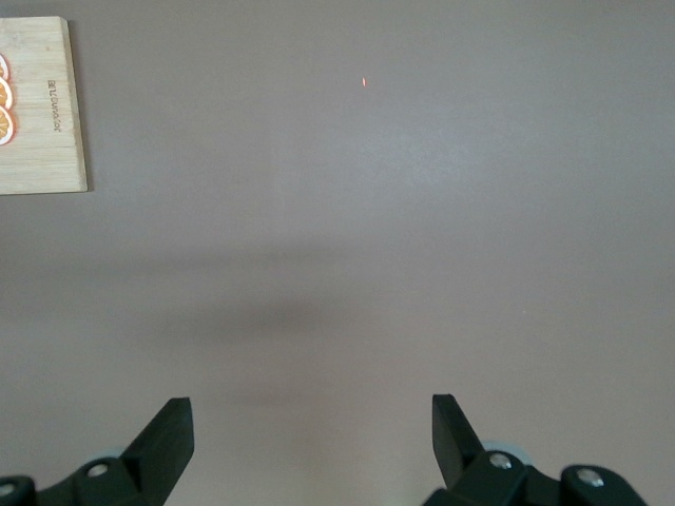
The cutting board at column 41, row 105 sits 57.4 centimetres from the camera.
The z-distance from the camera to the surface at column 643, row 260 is 59.3 centimetres.
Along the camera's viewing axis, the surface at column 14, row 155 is 58.0 centimetres out.
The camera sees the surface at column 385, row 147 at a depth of 58.1 centimetres.
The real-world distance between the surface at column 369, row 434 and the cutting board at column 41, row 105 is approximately 68.9 centimetres.
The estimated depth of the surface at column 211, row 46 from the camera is 56.8 centimetres.
